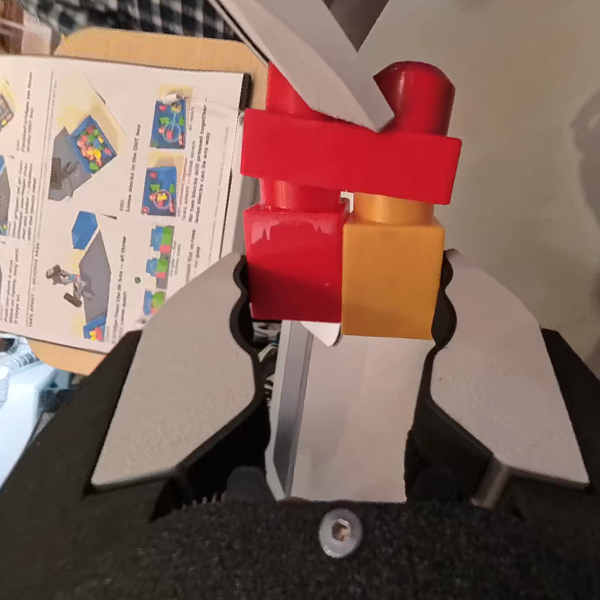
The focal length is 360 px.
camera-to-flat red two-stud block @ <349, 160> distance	102 millimeters.
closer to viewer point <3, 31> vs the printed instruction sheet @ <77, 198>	The printed instruction sheet @ <77, 198>.
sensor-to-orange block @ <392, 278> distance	112 millimeters.
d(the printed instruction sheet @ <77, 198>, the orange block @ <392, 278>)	385 millimeters.
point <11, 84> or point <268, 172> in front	Point <268, 172>.
